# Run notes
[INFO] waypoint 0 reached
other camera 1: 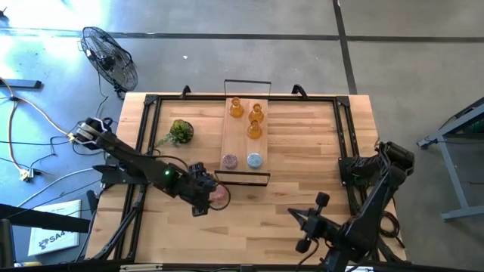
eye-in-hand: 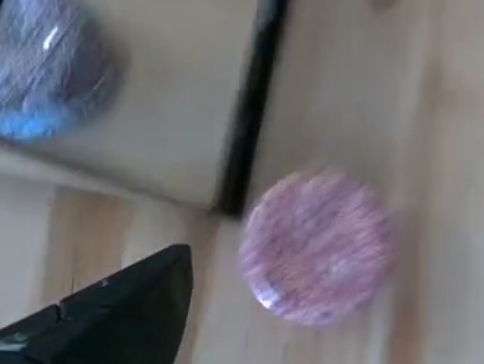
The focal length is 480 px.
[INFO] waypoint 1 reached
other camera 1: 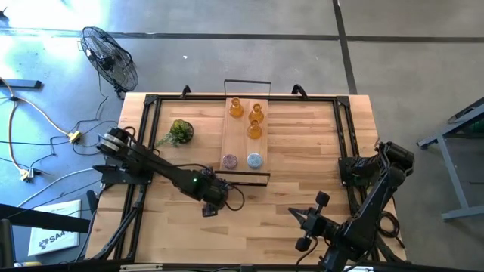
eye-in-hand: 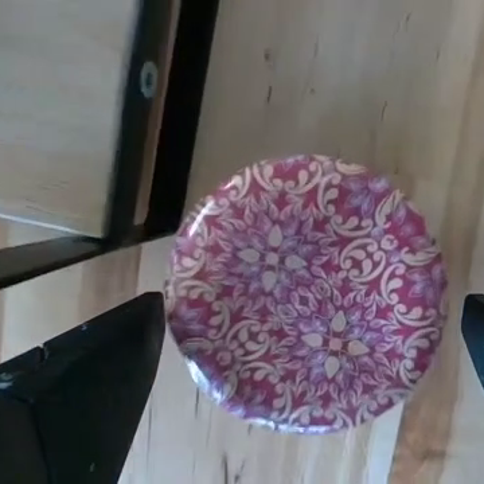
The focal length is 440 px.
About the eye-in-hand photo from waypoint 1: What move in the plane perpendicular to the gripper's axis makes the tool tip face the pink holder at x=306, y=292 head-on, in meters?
left 0.004 m and up 0.013 m
